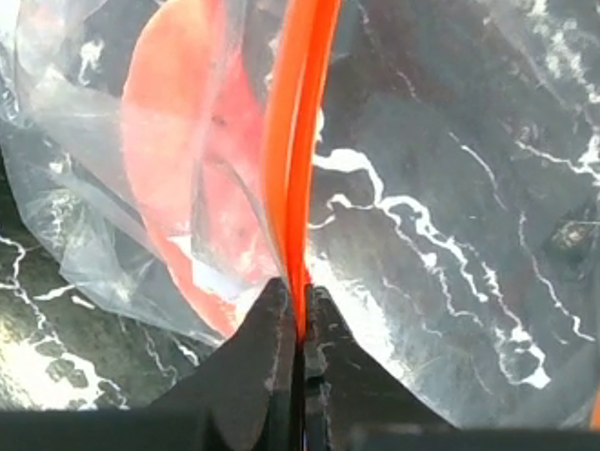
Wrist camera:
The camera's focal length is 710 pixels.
(1) Give an estimate of the distance between pixel 68,40 and pixel 417,342. Use mm. Just the number.
Solution: 232
(2) how far pixel 40,104 from pixel 462,10
Use mm. Just the number.
Solution: 215
(3) what depth is pixel 462,10 at
Use mm. Just the number.
Solution: 365
(4) From the camera's point of view, which is nearer: pixel 537,57 or pixel 68,40?
Solution: pixel 68,40
(5) Measure pixel 470,306 to pixel 537,57, straight line. Use mm. Just the number.
Solution: 139
